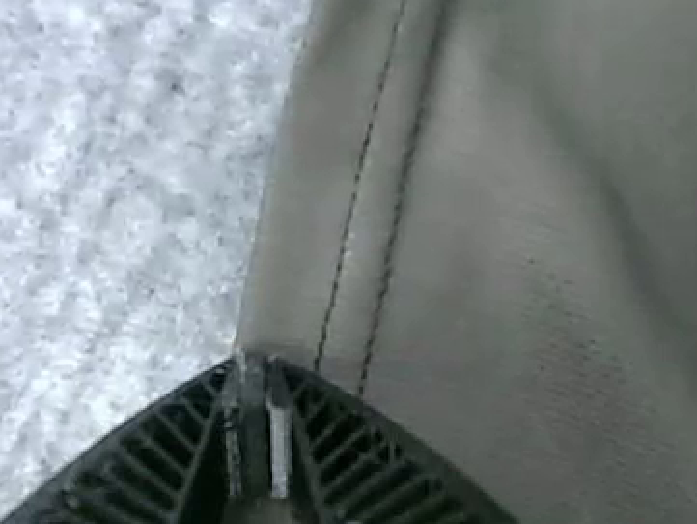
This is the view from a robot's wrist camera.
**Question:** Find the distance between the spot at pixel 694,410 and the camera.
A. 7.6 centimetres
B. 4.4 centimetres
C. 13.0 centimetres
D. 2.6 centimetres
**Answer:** C

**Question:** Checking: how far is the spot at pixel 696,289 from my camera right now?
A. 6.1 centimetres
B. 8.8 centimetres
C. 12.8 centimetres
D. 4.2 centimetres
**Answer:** C

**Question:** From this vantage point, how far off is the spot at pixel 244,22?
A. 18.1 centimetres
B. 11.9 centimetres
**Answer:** B

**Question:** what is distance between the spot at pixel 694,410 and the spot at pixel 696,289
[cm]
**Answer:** 1.8 centimetres

